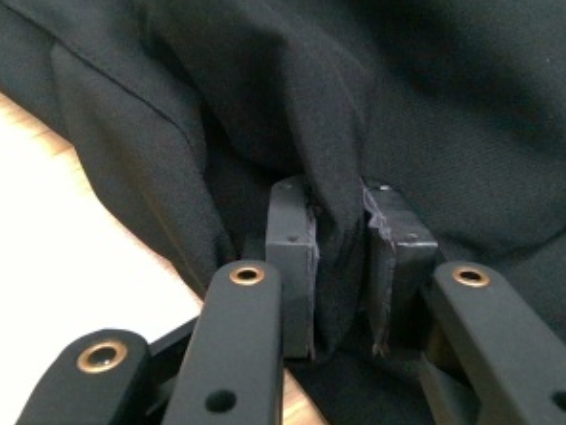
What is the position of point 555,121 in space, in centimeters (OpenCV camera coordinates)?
(9.1, -3.0, 13.6)

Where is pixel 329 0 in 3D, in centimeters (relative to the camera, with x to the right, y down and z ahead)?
(1.5, -6.9, 13.3)

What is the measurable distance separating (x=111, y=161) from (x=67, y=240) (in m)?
0.034

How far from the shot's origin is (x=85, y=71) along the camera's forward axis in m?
0.109

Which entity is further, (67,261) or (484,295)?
(67,261)

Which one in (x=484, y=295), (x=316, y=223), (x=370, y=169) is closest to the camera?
(x=484, y=295)

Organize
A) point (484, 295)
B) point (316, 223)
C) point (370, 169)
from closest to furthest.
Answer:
point (484, 295)
point (316, 223)
point (370, 169)

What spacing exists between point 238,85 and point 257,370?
0.068 metres

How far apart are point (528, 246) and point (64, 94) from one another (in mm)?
147

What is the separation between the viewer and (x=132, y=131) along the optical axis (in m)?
0.102

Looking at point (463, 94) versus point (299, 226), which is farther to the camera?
point (463, 94)

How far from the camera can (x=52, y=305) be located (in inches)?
4.65

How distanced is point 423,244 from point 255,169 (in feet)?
0.190

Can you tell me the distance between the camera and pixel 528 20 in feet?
0.438

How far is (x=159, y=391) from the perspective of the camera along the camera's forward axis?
0.212 feet

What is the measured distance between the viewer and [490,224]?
0.122 m

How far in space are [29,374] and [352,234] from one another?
0.093 metres

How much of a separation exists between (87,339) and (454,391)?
2.30 inches

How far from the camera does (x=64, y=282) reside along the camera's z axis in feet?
0.396

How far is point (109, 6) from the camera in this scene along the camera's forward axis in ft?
0.405

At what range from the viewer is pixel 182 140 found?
0.103m

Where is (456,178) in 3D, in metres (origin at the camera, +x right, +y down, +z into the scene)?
(0.054, -0.010, 0.127)
